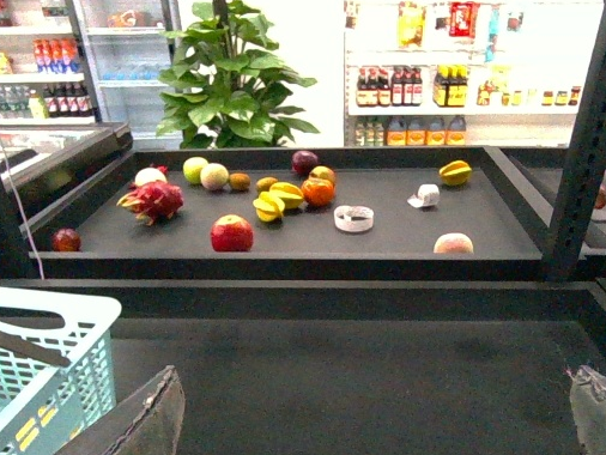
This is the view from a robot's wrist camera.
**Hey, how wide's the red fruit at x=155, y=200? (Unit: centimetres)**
Approx. 8.7 centimeters

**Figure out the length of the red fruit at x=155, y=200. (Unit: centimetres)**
Approx. 13.3 centimeters

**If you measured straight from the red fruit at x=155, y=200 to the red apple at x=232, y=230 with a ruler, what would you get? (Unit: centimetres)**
Approx. 27.4 centimeters

